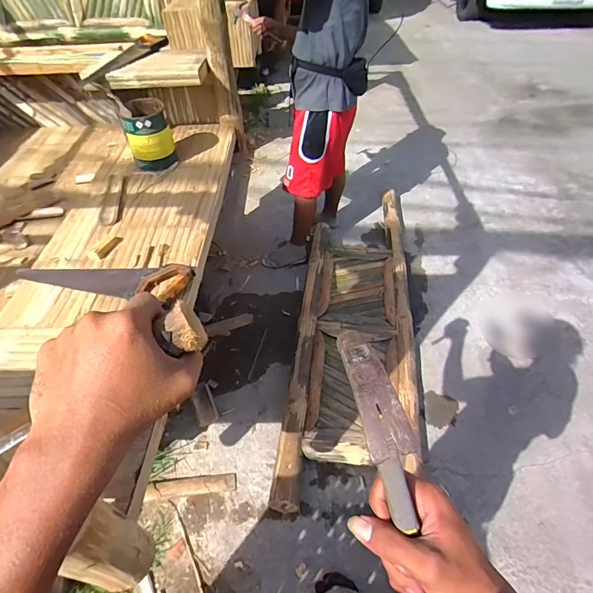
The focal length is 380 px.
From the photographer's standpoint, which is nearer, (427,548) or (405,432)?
(405,432)

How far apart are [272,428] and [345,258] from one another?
0.98 m

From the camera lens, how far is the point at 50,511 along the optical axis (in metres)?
0.21

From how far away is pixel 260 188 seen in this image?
2744 millimetres

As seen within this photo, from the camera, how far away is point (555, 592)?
1166mm

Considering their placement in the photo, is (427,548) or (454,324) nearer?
(427,548)

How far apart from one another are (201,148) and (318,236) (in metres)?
0.84

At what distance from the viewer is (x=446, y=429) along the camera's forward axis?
1505 millimetres

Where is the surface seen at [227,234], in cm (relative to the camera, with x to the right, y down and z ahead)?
(-43.4, -39.2, 241.5)

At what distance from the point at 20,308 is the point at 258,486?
3.140ft

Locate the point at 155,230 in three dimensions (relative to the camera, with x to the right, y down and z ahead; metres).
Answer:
(-0.442, -0.207, 1.199)

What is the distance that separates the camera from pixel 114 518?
571mm

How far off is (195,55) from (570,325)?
2063 mm

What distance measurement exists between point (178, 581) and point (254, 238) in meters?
1.70

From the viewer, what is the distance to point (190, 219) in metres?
1.23

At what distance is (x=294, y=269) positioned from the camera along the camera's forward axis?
7.040 ft

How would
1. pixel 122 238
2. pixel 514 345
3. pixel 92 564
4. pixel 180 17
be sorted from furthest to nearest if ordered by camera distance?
pixel 180 17 > pixel 514 345 > pixel 122 238 > pixel 92 564

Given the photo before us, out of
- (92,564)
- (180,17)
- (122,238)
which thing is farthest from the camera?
(180,17)

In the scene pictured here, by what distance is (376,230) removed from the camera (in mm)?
2304

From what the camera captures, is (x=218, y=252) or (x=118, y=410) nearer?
(x=118, y=410)

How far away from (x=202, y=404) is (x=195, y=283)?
740 millimetres

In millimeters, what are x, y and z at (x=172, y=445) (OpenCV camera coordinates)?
(-482, 579, 1491)

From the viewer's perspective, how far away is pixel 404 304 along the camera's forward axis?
182.1 centimetres
